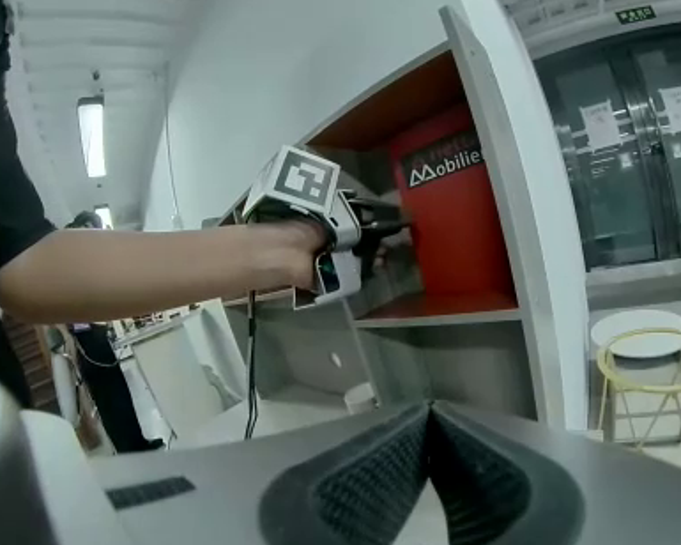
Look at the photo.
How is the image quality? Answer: Slightly soft, with wide-angle distortion
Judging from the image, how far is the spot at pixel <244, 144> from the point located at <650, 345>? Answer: 69.9 inches
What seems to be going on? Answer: Reaching into a cabinet with a hand-held gripper
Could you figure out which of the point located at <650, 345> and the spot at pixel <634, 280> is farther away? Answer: the spot at pixel <634, 280>
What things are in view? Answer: An arm with a marker-topped hand-held device, an open cabinet with a red item inside, a yellow-framed round seat or table, ceiling lights and glass doors.
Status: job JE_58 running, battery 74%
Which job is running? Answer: JE_58
